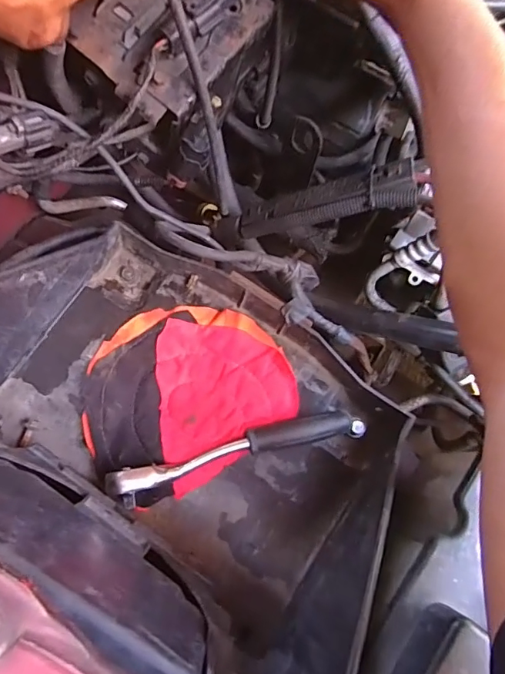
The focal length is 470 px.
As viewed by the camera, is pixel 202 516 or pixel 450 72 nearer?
pixel 450 72

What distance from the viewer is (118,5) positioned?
0.327 m

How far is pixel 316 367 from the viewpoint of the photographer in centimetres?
42.7

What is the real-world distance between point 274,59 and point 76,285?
0.914 ft

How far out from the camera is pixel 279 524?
392 millimetres

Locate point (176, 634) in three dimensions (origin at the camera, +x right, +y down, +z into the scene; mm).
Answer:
(-39, 151, 236)

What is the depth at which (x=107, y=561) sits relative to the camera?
26.5 cm

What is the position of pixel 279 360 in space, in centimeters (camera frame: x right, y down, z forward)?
(2.3, 2.1, 41.7)

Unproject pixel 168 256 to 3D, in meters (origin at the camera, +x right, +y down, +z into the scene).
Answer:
(-0.077, -0.072, 0.423)

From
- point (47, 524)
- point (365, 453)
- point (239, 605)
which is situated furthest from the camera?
point (365, 453)

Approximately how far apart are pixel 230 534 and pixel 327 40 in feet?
1.583

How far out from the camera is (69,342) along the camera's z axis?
415mm

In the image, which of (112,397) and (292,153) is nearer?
(112,397)

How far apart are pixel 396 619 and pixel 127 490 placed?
7.90 inches

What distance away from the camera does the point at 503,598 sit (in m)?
0.189

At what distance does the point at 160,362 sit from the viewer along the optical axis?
0.406 meters

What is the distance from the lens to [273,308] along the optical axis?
41.0cm

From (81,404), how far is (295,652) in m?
0.247

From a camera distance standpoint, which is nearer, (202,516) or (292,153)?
(202,516)

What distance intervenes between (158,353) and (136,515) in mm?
134

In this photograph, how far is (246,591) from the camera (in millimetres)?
377

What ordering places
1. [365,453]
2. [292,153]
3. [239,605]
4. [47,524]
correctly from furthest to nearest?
[292,153] → [365,453] → [239,605] → [47,524]

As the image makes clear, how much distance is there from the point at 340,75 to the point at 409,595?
20.92 inches
